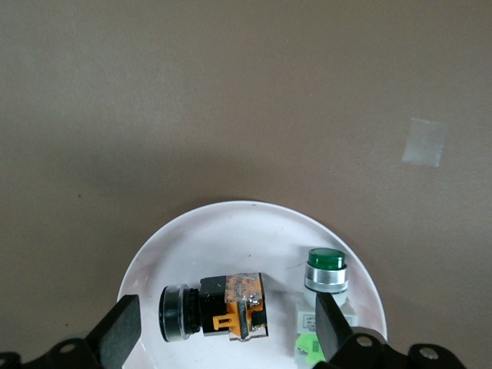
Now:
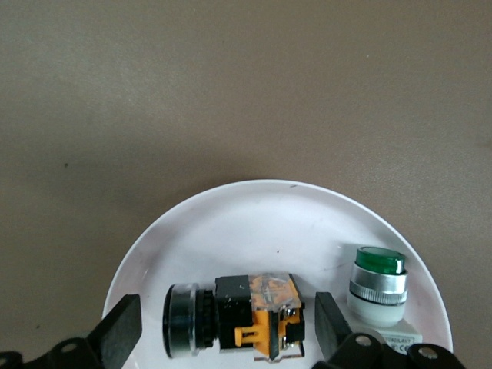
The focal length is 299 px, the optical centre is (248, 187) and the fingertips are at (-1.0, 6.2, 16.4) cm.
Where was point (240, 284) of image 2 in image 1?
[218, 283]
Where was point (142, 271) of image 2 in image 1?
[144, 276]
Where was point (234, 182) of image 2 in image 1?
[209, 204]
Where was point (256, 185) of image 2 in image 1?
[227, 206]
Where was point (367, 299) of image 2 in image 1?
[317, 290]
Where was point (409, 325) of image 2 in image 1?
[349, 308]
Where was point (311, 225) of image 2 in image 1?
[274, 233]
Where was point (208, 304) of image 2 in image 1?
[193, 299]
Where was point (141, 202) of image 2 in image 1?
[144, 216]
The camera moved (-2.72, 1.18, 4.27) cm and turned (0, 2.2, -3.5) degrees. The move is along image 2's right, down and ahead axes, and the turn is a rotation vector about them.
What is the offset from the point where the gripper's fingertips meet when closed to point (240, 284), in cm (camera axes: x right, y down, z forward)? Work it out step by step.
In image 1: (218, 283)
Lens distortion: small
Corrected for the turn = (218, 283) rotated by (0, -2.2, 3.5) degrees = (201, 281)
Disparity in x = 201 - 240 = -39 px
Pixels from centre = 201 - 248 = -47 px
Depth = (focal length * move right - pixels from centre * move ahead) / disparity = (299 * (-2.72) - (-47) * 4.27) / (-39) = (-813.28 - (-200.69)) / (-39) = -612.59 / (-39) = 15.7 cm
Right of the camera = (x - centre x) * depth / focal length = (240 - 248) * 15.7 / 299 = -0.4 cm
Down from the camera = (y - centre y) * depth / focal length = (284 - 187) * 15.7 / 299 = 5.1 cm
From the fingertips = (right, down, depth) - fingertips = (-0.4, 5.1, 15.7) - (-1.0, 6.2, 16.4) = (0.6, -1.1, -0.7) cm
Would closing now pinch that exact spot? maybe
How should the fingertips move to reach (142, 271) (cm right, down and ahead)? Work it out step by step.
In image 1: (144, 276)
Lens distortion: small
Corrected for the turn = (144, 276) rotated by (0, -2.2, 3.5) degrees = (126, 270)
Disparity in x = 126 - 142 = -16 px
Pixels from centre = 126 - 248 = -122 px
Depth = (focal length * move right - pixels from centre * move ahead) / disparity = (299 * (-2.72) - (-122) * 4.27) / (-16) = (-813.28 - (-520.94)) / (-16) = -292.34 / (-16) = 18.3 cm
Right of the camera = (x - centre x) * depth / focal length = (142 - 248) * 18.3 / 299 = -6.5 cm
Down from the camera = (y - centre y) * depth / focal length = (271 - 187) * 18.3 / 299 = 5.1 cm
From the fingertips = (right, down, depth) - fingertips = (-6.5, 5.1, 18.3) - (-1.0, 6.2, 16.4) = (-5.5, -1.1, 1.9) cm
Would closing now pinch that exact spot? no
